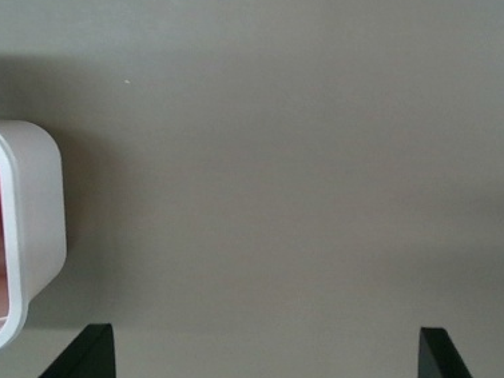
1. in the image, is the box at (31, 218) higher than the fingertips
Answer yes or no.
Yes.
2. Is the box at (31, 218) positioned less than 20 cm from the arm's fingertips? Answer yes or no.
No.
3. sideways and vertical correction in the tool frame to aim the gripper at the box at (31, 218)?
25.4 cm left, 4.3 cm down.
